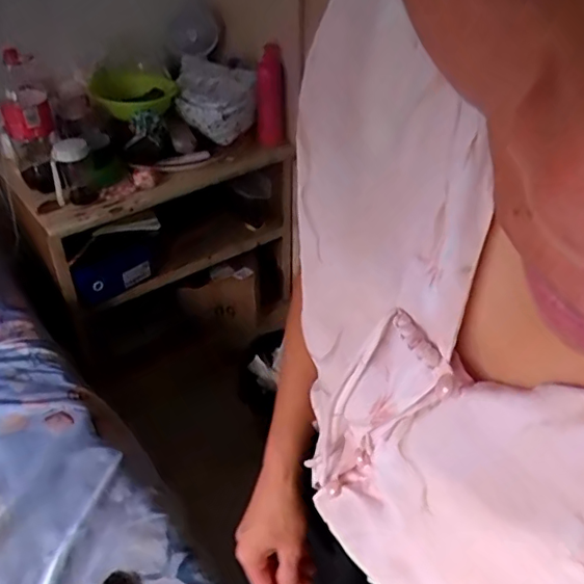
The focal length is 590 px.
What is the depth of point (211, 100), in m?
1.52
